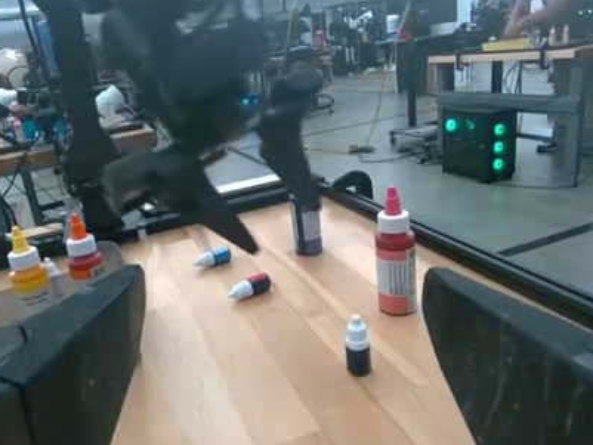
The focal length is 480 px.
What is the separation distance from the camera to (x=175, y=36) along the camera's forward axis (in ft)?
0.996

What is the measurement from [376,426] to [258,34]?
271mm

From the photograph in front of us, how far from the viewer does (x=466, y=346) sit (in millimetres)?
94

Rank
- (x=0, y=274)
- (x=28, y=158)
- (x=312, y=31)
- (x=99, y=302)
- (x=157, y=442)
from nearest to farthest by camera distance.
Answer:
1. (x=99, y=302)
2. (x=157, y=442)
3. (x=0, y=274)
4. (x=28, y=158)
5. (x=312, y=31)

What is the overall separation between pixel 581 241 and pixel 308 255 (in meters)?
2.177

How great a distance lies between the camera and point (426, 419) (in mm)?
337

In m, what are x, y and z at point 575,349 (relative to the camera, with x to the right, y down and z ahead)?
(0.040, 0.018, 0.074)

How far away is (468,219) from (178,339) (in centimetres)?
252.0

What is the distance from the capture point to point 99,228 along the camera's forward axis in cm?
69.9

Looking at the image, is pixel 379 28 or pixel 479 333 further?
pixel 379 28

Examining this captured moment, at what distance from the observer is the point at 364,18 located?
14.020 ft

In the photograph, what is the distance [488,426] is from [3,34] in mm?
3812

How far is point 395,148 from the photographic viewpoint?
399.2 centimetres

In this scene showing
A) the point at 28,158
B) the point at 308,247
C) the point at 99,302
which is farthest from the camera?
the point at 28,158

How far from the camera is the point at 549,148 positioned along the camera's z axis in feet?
12.392

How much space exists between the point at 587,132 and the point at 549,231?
4.049 feet

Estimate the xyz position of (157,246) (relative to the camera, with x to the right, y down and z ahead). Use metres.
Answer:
(-0.206, 0.035, 0.688)

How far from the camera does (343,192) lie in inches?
30.75

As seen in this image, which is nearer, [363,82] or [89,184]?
[89,184]

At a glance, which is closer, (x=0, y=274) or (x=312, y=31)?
(x=0, y=274)

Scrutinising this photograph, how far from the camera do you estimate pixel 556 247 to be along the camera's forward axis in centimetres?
233.5

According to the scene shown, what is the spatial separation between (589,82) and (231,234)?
346.6 centimetres

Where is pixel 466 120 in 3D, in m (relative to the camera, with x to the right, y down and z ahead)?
(1.107, -0.676, 3.295)
